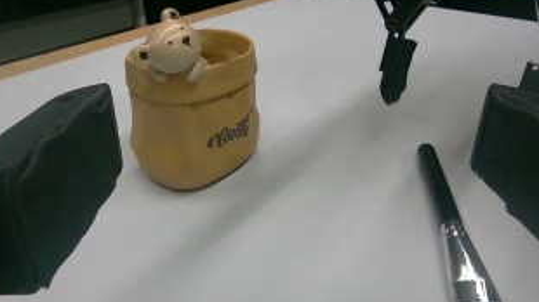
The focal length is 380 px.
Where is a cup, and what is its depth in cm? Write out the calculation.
Location: (192, 131)
Opposite edges: (131, 100), (255, 96)
Size in pixels = √((255 − 131)² + (100 − 96)²) = 124 px
Physical size ≈ 7.3 cm
Distance = focal length × physical size ÷ size in pixels = 380 × 7.3 ÷ 124 = 22.4 cm
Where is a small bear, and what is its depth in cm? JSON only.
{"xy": [166, 49], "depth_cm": 18.1}
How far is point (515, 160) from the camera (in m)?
0.080
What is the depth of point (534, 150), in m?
0.076
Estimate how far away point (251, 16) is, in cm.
56.8
